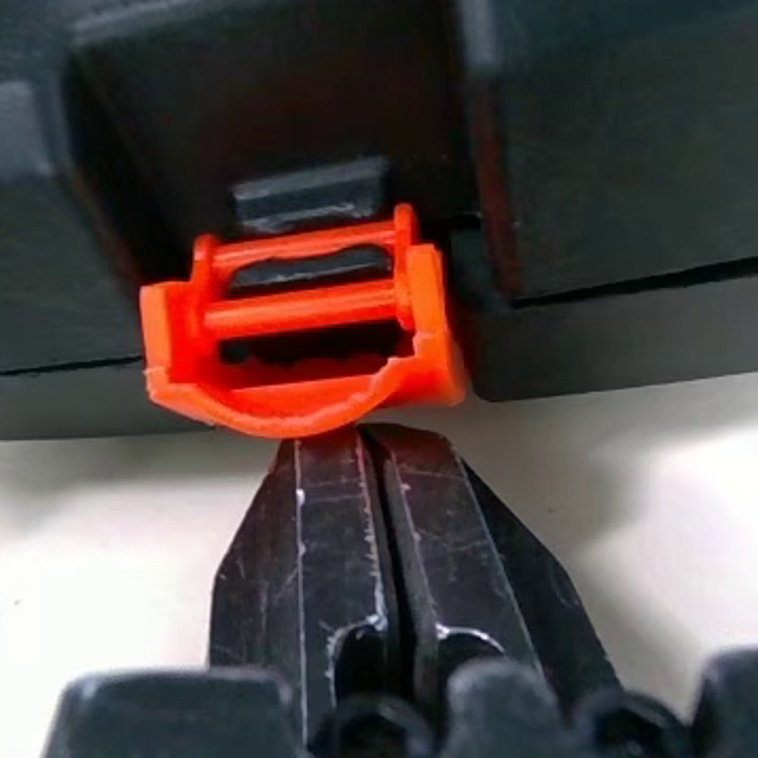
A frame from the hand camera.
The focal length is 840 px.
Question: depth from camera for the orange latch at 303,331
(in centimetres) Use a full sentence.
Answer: From the viewpoint of this photo, the orange latch at 303,331 is 8 cm away.

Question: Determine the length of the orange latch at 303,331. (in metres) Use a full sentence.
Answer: The longest visible dimension of the orange latch at 303,331 is 0.03 m.

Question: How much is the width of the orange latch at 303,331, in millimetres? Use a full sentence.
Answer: A grasp on the orange latch at 303,331 requires a jaw opening of about 18 mm.

